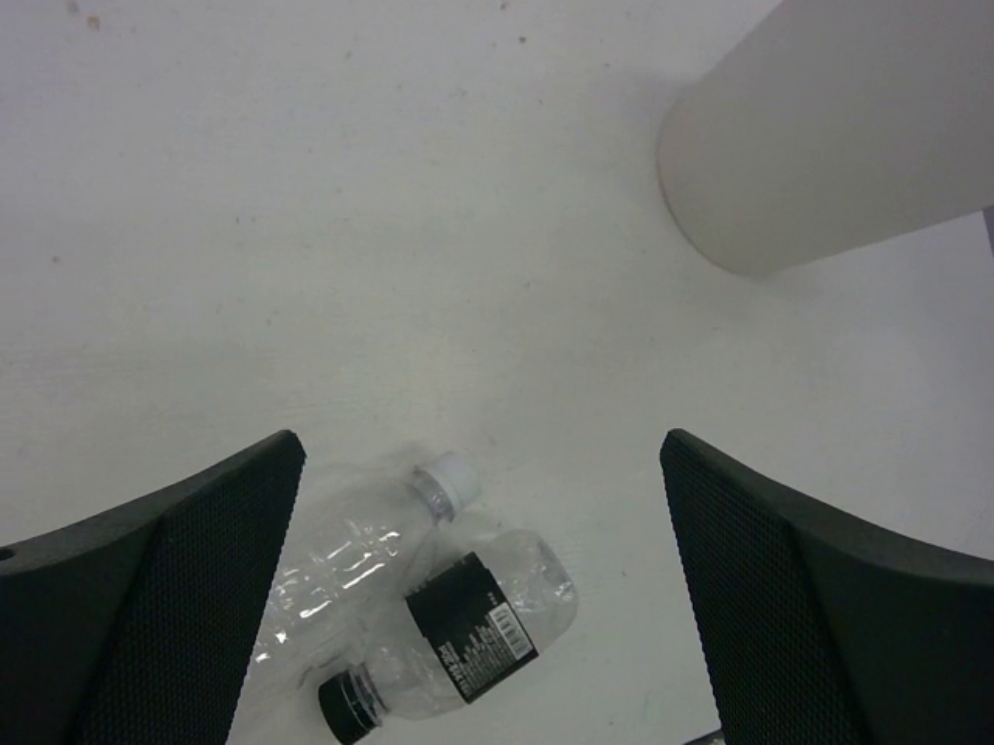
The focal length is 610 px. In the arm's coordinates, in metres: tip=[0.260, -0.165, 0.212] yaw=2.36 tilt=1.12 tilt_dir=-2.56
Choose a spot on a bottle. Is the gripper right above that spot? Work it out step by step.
Bottle: at (477, 621)
Going straight down, the gripper lands at: (341, 503)
Offset right in the picture ≈ 0.058 m
Offset up in the picture ≈ -0.057 m
Picture right, in the arm's axes = (cos(yaw), sin(yaw)) = (cos(2.36), sin(2.36)) = (-0.710, 0.704)
Picture up, in the arm's axes = (-sin(yaw), cos(yaw)) = (-0.704, -0.710)
Move = offset right × picture right + offset up × picture up = 0.058 × (-0.710, 0.704) + (-0.057) × (-0.704, -0.710) = (-0.001, 0.081) m
Goal = tip + move = (0.260, -0.165) + (-0.001, 0.081) = (0.259, -0.084) m
Distance to move = √((-0.001)² + 0.081²) = 0.081 m
Lined up (within 0.02 m)? 0.081 ≥ 0.02, so no
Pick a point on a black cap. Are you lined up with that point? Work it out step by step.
Black cap: at (344, 710)
Going straight down, the gripper lands at: (341, 503)
Offset right in the picture ≈ 0.002 m
Offset up in the picture ≈ -0.098 m
Picture right, in the arm's axes = (cos(yaw), sin(yaw)) = (cos(2.36), sin(2.36)) = (-0.710, 0.704)
Picture up, in the arm's axes = (-sin(yaw), cos(yaw)) = (-0.704, -0.710)
Move = offset right × picture right + offset up × picture up = 0.002 × (-0.710, 0.704) + (-0.098) × (-0.704, -0.710) = (0.068, 0.071) m
Goal = tip + move = (0.260, -0.165) + (0.068, 0.071) = (0.328, -0.094) m
Distance to move = √(0.068² + 0.071²) = 0.098 m
Lined up (within 0.02 m)? 0.098 ≥ 0.02, so no
